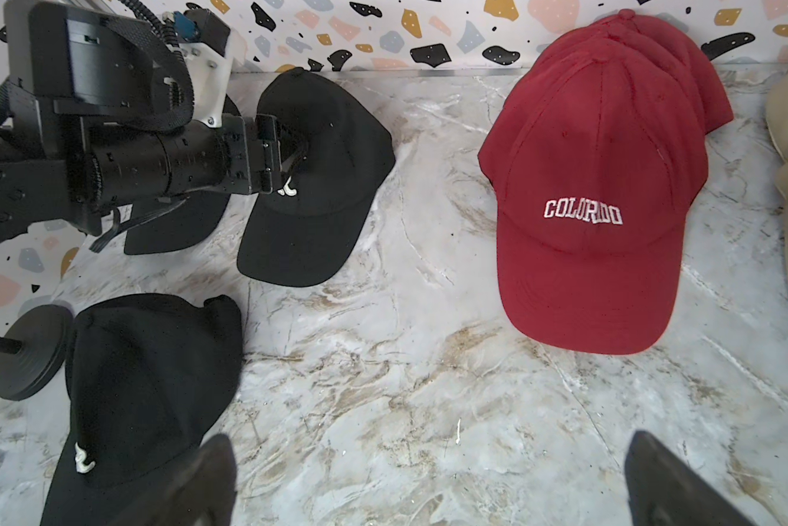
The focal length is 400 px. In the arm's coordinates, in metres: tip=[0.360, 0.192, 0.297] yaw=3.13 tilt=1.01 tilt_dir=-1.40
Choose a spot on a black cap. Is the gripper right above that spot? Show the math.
Black cap: at (308, 221)
Where the gripper would land: (527, 468)
Gap right in the picture ≈ -0.226 m
Gap up in the picture ≈ 0.237 m
Picture right, in the arm's axes = (cos(yaw), sin(yaw)) = (cos(3.13), sin(3.13)) = (-1.000, 0.012)
Picture up, in the arm's axes = (-sin(yaw), cos(yaw)) = (-0.012, -1.000)
Move = gap right × picture right + gap up × picture up = -0.226 × (-1.000, 0.012) + 0.237 × (-0.012, -1.000) = (0.223, -0.240) m
Goal = tip + move = (0.360, 0.192) + (0.223, -0.240) = (0.583, -0.048) m
Distance to move = √(0.223² + (-0.240)²) = 0.328 m
Lined up (within 0.02 m)? 0.328 ≥ 0.02, so no
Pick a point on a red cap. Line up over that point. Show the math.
Red cap: at (591, 154)
Where the gripper would land: (527, 468)
Gap right in the picture ≈ 0.084 m
Gap up in the picture ≈ 0.210 m
Picture right, in the arm's axes = (cos(yaw), sin(yaw)) = (cos(3.13), sin(3.13)) = (-1.000, 0.012)
Picture up, in the arm's axes = (-sin(yaw), cos(yaw)) = (-0.012, -1.000)
Move = gap right × picture right + gap up × picture up = 0.084 × (-1.000, 0.012) + 0.210 × (-0.012, -1.000) = (-0.087, -0.209) m
Goal = tip + move = (0.360, 0.192) + (-0.087, -0.209) = (0.273, -0.017) m
Distance to move = √((-0.087)² + (-0.209)²) = 0.226 m
Lined up to begin with (within 0.02 m)? 0.226 ≥ 0.02, so no
